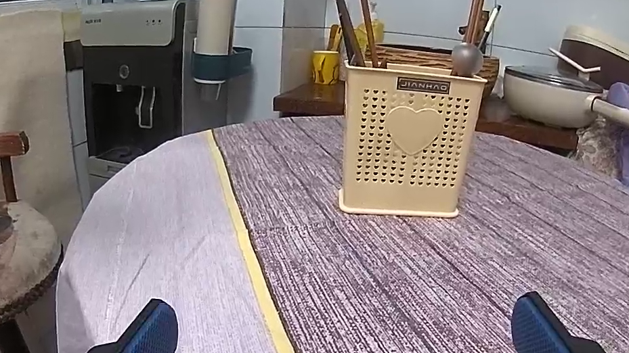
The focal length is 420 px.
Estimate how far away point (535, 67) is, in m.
1.030
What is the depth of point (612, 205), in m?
0.510
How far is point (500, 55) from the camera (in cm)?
131.7
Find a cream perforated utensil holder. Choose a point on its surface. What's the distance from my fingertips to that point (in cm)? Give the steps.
Where the fingertips would meet: at (342, 288), depth: about 13.1 cm
Cream perforated utensil holder: at (411, 121), depth: about 40.5 cm
Ahead = object depth - fingertip depth = 40.5 - 13.1 = 27.4 cm
Right of the fingertips: about 6.7 cm
Down from the fingertips: about -9.3 cm
Distance = sqrt(ahead^2 + right^2 + down^2) = sqrt(27.4^2 + 6.7^2 + (-9.3)^2) = 29.7 cm
